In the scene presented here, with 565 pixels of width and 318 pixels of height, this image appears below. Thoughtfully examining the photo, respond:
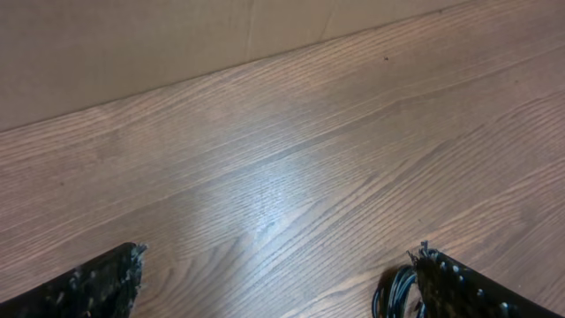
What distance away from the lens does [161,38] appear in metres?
0.36

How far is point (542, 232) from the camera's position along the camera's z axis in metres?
0.50

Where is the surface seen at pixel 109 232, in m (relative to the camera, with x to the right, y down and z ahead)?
(-0.229, 0.097, 0.375)

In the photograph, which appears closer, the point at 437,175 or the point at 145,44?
the point at 145,44

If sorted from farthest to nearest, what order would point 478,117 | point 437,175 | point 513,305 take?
point 478,117 → point 437,175 → point 513,305

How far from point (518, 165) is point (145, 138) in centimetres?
65.7

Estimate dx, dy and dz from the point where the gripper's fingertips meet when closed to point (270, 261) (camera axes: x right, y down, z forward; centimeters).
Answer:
(-1.7, 10.9, 30.8)

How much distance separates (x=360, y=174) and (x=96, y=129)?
1.324 ft

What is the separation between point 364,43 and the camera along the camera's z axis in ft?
1.79

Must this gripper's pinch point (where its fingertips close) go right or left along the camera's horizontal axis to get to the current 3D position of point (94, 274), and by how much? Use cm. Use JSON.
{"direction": "left", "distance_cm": 4.7}

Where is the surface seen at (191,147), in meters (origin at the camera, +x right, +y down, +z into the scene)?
(-0.137, -0.018, 0.427)

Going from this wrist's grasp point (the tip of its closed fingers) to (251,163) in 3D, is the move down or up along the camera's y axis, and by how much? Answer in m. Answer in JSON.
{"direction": "up", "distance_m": 0.027}

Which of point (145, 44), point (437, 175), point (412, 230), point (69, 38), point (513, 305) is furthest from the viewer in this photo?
point (437, 175)

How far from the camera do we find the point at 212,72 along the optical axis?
46.7cm

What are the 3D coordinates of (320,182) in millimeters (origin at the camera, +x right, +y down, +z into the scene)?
(59, 36, 451)

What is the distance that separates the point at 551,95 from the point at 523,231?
31.9cm

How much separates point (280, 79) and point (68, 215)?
36.5 cm

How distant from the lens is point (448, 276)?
79 millimetres

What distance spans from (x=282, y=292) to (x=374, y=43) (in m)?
0.47

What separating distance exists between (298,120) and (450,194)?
291 millimetres

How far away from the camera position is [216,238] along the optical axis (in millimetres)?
399

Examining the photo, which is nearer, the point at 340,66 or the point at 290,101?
the point at 290,101

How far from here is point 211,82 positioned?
46.2 cm

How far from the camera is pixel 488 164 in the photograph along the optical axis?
1.714ft

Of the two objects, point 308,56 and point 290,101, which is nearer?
point 290,101

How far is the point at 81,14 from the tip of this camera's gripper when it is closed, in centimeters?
32.8

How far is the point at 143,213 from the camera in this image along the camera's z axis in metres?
0.39
